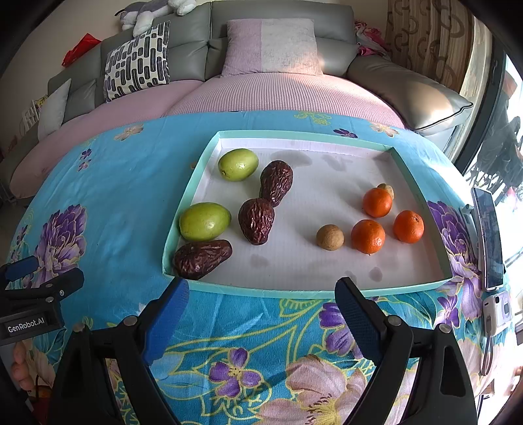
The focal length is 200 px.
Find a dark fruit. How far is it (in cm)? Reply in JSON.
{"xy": [257, 213], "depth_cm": 18.5}
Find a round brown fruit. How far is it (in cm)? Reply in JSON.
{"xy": [329, 236], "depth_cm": 18.1}
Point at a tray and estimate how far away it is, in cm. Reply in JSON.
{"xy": [335, 170], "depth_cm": 26.6}
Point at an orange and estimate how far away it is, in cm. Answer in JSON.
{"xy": [367, 235], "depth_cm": 17.0}
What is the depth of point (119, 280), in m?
0.17
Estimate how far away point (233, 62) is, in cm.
60.0
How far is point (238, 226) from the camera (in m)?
0.21
